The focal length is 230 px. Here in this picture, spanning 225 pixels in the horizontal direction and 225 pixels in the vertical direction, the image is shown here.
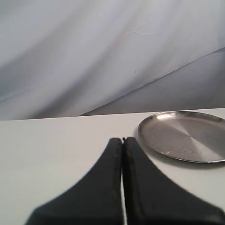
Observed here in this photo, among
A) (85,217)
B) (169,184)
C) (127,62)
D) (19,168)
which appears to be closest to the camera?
(85,217)

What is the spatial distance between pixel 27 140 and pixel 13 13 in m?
0.330

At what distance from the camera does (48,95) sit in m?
0.698

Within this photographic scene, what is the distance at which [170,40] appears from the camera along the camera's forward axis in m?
0.669

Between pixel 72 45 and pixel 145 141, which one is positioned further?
pixel 72 45

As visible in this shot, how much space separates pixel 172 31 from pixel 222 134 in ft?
1.162

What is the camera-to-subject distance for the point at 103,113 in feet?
2.510

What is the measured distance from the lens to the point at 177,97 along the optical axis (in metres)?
0.766

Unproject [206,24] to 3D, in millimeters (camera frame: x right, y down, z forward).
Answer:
(275, -258, 659)

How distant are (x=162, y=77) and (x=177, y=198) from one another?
2.268ft

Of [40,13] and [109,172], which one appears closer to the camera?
[109,172]

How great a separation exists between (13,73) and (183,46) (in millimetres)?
498

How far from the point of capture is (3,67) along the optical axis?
0.640 meters

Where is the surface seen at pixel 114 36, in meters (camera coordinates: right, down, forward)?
(0.005, -0.215, 0.648)

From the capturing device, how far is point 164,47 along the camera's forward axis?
0.677 meters

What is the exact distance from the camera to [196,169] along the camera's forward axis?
0.344m

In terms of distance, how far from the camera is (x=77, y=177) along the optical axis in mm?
348

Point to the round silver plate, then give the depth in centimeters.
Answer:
(191,136), 44.1 centimeters
